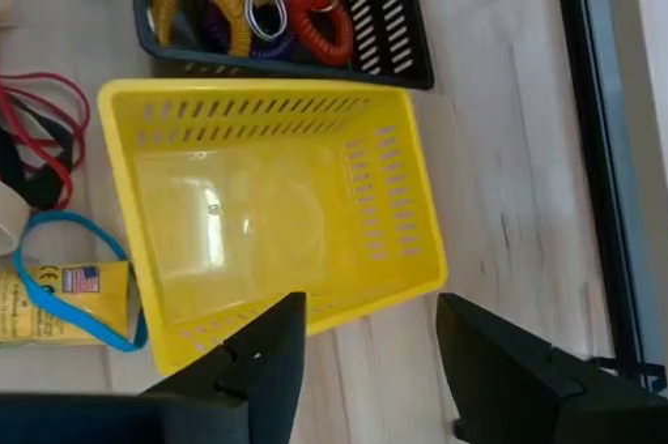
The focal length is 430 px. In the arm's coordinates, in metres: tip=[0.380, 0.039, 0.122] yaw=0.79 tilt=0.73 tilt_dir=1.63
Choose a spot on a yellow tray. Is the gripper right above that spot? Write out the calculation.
Yellow tray: pixel (272, 178)
Where the gripper would land: (221, 306)
Offset right in the image ≈ 0.026 m
Offset up in the image ≈ 0.073 m
Image right, in the arm's axes = (cos(yaw), sin(yaw)) = (cos(0.79), sin(0.79)) = (0.704, 0.710)
Image up, in the arm's axes = (-sin(yaw), cos(yaw)) = (-0.710, 0.704)
Move = offset right · image right + offset up · image up = 0.026 · (0.704, 0.710) + 0.073 · (-0.710, 0.704) = (-0.034, 0.070) m
New position = tip + move = (0.380, 0.039) + (-0.034, 0.070) = (0.346, 0.109) m
Length of the move = √((-0.034)² + 0.070²) = 0.078 m
Lined up (within 0.02 m)? 0.078 ≥ 0.02, so no
